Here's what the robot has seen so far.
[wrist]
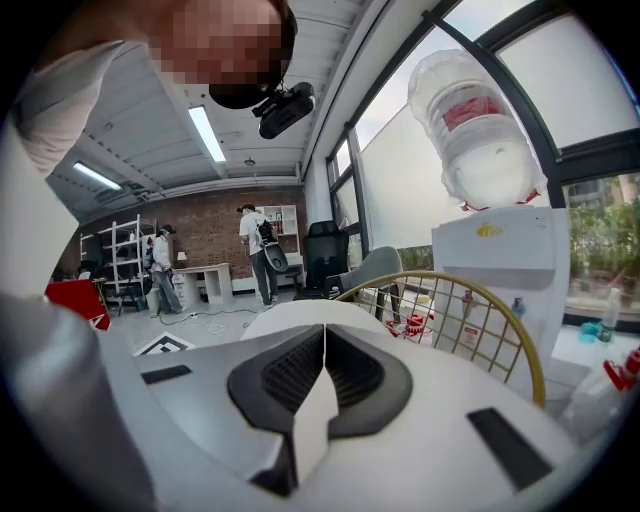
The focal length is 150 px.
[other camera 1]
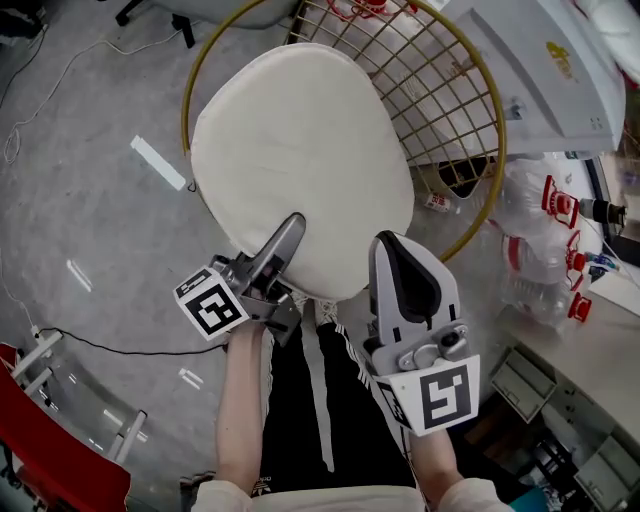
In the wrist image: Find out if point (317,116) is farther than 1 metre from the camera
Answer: yes
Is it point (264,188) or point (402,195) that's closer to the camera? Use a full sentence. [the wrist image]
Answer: Between point (264,188) and point (402,195), the one closer to the camera is point (402,195).
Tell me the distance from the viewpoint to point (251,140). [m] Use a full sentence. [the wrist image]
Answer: Measured from the camera, point (251,140) is 2.06 metres away.
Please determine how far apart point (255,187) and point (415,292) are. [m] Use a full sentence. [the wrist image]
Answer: Taking depth into account, point (255,187) and point (415,292) are 3.68 metres apart.
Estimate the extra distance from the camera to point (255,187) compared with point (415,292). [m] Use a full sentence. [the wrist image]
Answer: Relative to point (415,292), point (255,187) is further back by 2.05 metres.
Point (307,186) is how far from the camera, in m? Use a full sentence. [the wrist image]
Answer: The camera sees point (307,186) at a depth of 3.15 metres.
